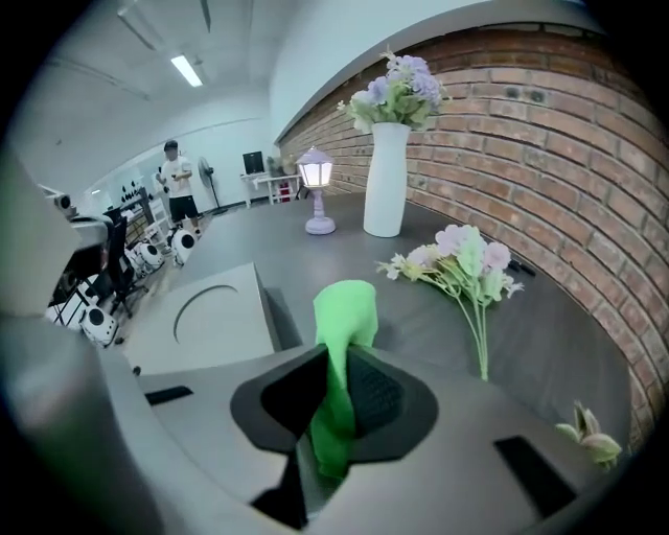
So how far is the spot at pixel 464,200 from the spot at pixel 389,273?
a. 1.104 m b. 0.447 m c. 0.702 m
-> b
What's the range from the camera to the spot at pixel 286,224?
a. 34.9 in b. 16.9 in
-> b
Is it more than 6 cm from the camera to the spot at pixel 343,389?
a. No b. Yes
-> b
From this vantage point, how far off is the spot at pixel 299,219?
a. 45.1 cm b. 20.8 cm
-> a
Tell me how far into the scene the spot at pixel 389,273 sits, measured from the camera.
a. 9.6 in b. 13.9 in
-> a
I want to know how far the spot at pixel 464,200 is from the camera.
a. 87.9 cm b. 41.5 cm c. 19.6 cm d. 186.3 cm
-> b
